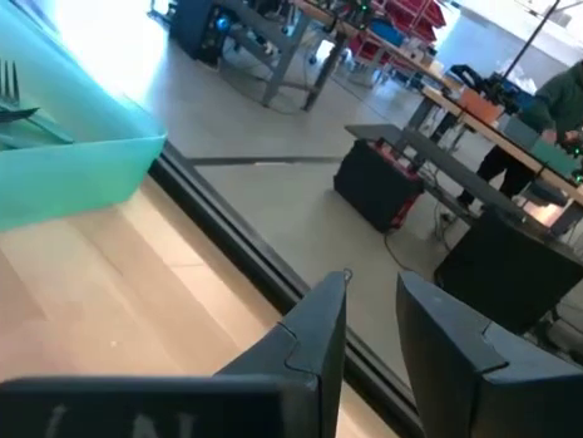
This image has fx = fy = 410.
Left of the end effector or right of it, where's the teal tray at pixel (10, 187)?
Answer: left
How far forward of the tool tip is the teal tray at pixel (10, 187), along the tool axis?
Answer: 5.3 inches
